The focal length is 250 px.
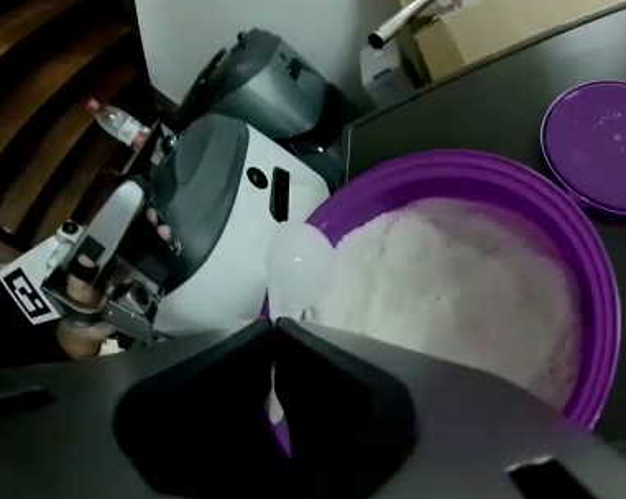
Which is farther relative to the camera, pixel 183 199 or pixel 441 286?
pixel 183 199

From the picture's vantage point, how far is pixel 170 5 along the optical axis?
28.50 inches

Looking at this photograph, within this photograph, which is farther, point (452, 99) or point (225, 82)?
point (225, 82)

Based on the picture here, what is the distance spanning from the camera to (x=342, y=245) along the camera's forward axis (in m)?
0.18

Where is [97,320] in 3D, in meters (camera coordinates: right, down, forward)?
(-0.191, 0.075, 0.180)

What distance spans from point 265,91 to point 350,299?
2.730ft

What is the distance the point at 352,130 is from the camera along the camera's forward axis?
1.414 feet

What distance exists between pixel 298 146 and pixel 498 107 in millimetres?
740

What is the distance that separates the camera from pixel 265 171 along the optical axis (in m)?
0.50

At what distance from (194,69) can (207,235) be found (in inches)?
53.44

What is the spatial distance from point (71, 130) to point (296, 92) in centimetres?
111.3

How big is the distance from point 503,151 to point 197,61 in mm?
1520

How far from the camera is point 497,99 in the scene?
0.858ft

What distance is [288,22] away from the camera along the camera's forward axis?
2.854 feet

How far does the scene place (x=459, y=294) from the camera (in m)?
0.12

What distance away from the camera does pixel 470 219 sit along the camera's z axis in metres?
0.13

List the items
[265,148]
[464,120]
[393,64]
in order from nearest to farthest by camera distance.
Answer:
[464,120], [265,148], [393,64]

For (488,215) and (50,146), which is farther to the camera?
(50,146)

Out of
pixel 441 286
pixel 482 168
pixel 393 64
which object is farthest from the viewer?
pixel 393 64

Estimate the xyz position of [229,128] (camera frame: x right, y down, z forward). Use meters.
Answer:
(-0.173, -0.251, 0.458)

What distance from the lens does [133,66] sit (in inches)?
38.63

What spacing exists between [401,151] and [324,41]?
1.06m

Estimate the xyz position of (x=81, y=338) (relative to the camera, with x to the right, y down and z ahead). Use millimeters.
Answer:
(-249, 114, 208)
